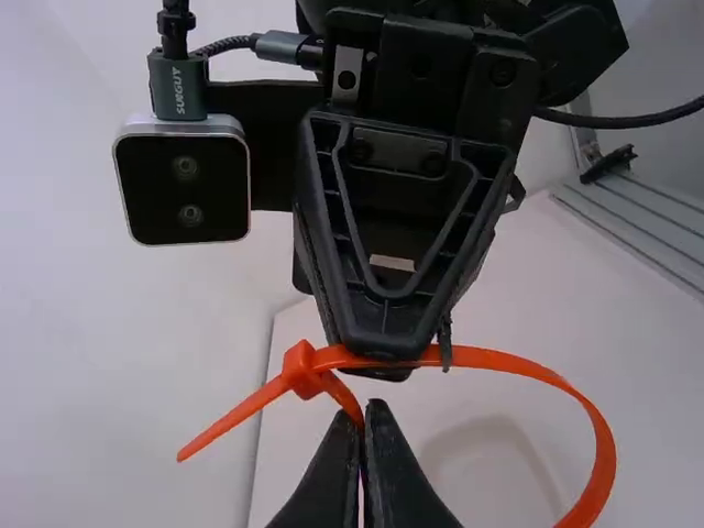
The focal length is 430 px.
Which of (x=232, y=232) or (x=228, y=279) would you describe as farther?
(x=228, y=279)

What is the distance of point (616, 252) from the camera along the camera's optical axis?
0.691 metres

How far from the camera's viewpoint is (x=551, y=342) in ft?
1.983

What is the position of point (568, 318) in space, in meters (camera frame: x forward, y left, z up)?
(0.627, -0.303, -0.074)

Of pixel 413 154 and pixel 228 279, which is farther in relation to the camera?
pixel 228 279

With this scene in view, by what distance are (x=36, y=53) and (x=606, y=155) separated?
0.998m

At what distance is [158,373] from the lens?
599mm

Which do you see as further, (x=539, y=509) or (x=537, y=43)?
(x=539, y=509)

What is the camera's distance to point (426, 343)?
89 mm

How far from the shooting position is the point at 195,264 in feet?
2.672

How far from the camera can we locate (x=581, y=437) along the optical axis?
479 mm

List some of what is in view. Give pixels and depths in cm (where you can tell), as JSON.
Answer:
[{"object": "plug", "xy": [176, 88], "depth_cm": 13.8}, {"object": "cable tie", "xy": [518, 370]}]

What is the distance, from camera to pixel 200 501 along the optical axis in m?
0.559

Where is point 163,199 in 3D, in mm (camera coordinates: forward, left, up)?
(147, 68, 24)

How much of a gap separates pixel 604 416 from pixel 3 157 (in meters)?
0.777

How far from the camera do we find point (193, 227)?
0.510ft

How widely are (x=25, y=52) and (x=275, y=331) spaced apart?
65.6cm

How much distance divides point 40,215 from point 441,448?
22.85 inches
